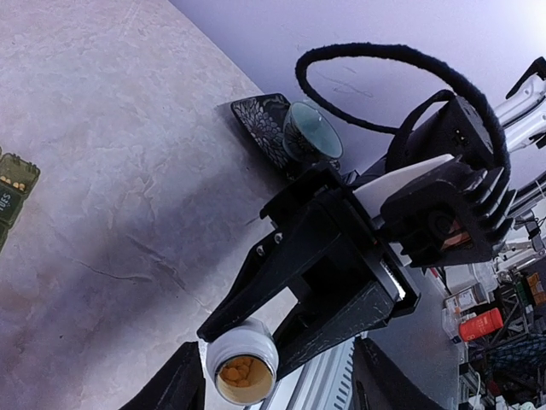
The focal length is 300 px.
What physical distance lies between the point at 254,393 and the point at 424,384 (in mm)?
511

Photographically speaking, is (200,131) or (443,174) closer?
(443,174)

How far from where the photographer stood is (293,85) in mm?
646

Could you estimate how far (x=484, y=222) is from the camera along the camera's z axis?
0.08 metres

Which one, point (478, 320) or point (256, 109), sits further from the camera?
point (478, 320)

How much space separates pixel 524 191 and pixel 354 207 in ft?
2.13

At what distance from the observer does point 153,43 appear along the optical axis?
430 mm

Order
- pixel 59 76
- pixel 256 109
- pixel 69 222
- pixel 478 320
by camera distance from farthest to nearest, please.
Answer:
pixel 478 320 > pixel 256 109 > pixel 59 76 > pixel 69 222

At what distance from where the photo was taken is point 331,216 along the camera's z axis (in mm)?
144

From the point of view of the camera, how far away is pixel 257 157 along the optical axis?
0.45 meters

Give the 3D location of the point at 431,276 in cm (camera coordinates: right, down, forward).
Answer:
(40.7, 18.3, 69.4)

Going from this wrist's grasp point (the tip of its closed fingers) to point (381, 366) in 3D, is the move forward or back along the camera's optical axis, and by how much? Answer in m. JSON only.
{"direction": "back", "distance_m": 0.022}

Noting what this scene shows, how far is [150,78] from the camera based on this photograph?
0.39 metres

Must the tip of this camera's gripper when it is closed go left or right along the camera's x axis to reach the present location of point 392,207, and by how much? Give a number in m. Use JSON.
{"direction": "right", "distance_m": 0.046}

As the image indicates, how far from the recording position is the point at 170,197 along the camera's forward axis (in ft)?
1.01

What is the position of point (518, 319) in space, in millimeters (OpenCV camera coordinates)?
(2984, 1395, 2643)

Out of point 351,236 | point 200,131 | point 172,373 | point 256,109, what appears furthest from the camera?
point 256,109

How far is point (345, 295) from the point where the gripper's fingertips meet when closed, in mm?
58

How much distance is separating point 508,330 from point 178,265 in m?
4.16

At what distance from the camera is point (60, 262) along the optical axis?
19.8 centimetres

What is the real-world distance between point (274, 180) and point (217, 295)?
0.22 metres

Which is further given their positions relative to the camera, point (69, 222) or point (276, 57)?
point (276, 57)

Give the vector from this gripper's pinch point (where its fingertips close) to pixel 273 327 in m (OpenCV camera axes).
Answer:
(-0.002, 0.082, 0.216)

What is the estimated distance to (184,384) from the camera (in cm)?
7.4

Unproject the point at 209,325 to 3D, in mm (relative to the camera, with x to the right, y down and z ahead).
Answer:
(-27, 49, 117)

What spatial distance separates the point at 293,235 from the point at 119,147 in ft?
0.82

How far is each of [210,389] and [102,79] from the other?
0.37 meters
